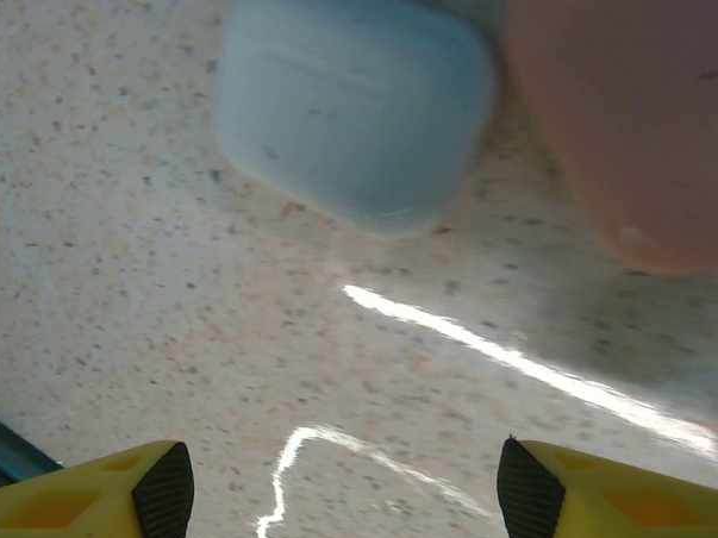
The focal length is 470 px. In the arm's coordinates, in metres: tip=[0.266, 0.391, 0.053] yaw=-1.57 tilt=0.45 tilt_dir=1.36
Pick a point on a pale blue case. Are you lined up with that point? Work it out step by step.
Pale blue case: pixel (355, 107)
Spot straight below the gripper: (410, 366)
Gap right in the image ≈ -0.006 m
Gap up in the image ≈ 0.066 m
Image right, in the arm's axes = (cos(yaw), sin(yaw)) = (cos(-1.57), sin(-1.57)) = (0.001, -1.000)
Image up, in the arm's axes = (-sin(yaw), cos(yaw)) = (1.000, 0.001)
Move = gap right · image right + gap up · image up = -0.006 · (0.001, -1.000) + 0.066 · (1.000, 0.001) = (0.066, 0.006) m
Goal = tip + move = (0.266, 0.391) + (0.066, 0.006) = (0.332, 0.397) m
Distance to move = √(0.066² + 0.006²) = 0.066 m
Lined up (within 0.02 m)? 0.066 ≥ 0.02, so no
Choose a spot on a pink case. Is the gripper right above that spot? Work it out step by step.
Pink case: pixel (623, 119)
Spot straight below the gripper: (410, 366)
Gap right in the image ≈ 0.040 m
Gap up in the image ≈ 0.064 m
Image right, in the arm's axes = (cos(yaw), sin(yaw)) = (cos(-1.57), sin(-1.57)) = (0.001, -1.000)
Image up, in the arm's axes = (-sin(yaw), cos(yaw)) = (1.000, 0.001)
Move = gap right · image right + gap up · image up = 0.040 · (0.001, -1.000) + 0.064 · (1.000, 0.001) = (0.064, -0.040) m
Goal = tip + move = (0.266, 0.391) + (0.064, -0.040) = (0.330, 0.351) m
Distance to move = √(0.064² + (-0.040)²) = 0.075 m
Lined up (within 0.02 m)? 0.075 ≥ 0.02, so no
